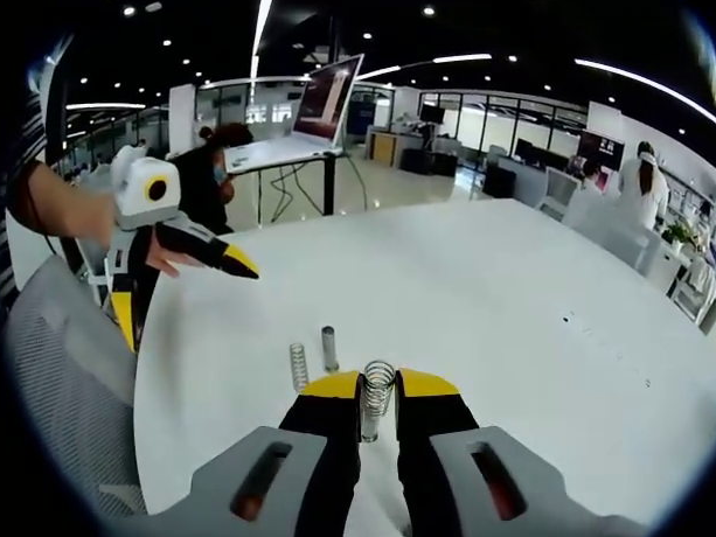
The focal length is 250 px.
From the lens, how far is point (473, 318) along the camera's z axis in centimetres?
30.5

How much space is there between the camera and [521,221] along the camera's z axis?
0.670 m

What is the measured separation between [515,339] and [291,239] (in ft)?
1.377

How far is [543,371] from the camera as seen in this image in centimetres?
21.9

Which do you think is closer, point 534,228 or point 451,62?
point 534,228

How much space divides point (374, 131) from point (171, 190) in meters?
5.363

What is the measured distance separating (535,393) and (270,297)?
1.171 feet

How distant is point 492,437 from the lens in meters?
0.049

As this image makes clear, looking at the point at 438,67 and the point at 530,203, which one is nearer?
the point at 530,203

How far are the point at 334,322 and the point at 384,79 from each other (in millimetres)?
6430

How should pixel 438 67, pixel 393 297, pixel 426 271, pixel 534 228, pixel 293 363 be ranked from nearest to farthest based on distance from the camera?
pixel 293 363
pixel 393 297
pixel 426 271
pixel 534 228
pixel 438 67

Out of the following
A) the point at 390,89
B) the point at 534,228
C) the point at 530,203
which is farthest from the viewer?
the point at 390,89

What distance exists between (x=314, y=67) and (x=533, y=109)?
483.7cm

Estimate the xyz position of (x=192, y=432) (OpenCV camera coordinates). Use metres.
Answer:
(-0.158, 0.153, 0.153)

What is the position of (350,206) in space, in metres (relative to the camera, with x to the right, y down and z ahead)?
(-0.086, -0.744, 2.889)

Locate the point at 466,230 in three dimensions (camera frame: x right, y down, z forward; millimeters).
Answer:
(262, -92, 555)

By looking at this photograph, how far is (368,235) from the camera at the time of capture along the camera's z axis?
1.648ft

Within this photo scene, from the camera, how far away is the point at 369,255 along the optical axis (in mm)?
435

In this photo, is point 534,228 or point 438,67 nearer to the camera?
point 534,228

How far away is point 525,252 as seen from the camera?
48.1 centimetres

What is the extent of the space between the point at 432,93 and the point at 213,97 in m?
5.121

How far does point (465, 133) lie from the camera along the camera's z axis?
15.412ft

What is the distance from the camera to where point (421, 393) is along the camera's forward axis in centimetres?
8.2
